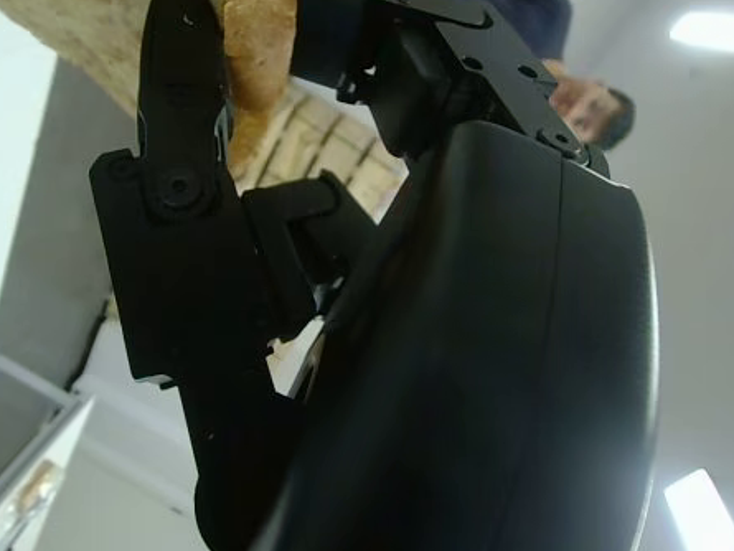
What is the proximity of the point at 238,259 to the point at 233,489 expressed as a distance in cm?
3.2

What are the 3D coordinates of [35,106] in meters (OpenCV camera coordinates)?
(-0.347, -0.177, 0.473)

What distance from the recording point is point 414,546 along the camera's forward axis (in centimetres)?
5.4

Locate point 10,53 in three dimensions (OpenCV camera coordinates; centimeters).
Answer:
(-32.2, -20.0, 40.1)

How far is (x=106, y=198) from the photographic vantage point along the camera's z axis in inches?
2.83

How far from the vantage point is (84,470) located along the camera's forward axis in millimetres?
3891

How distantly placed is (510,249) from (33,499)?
172.3 centimetres

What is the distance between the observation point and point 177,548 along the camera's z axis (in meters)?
3.810

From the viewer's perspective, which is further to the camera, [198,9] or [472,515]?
[198,9]

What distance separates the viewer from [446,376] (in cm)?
5.9

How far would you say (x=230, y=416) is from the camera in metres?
0.071

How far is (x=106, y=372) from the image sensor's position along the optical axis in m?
3.724

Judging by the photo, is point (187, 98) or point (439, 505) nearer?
point (439, 505)

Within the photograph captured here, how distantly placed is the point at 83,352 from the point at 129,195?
166.01 inches

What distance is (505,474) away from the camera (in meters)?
0.057

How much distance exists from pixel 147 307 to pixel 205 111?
3.4cm

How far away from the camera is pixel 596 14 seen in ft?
12.035

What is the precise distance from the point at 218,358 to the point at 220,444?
12mm

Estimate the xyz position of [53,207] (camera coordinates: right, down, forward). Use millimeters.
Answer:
(-1433, -309, 2110)

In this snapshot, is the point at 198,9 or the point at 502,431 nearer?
the point at 502,431

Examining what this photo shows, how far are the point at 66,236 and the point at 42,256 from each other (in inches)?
6.72
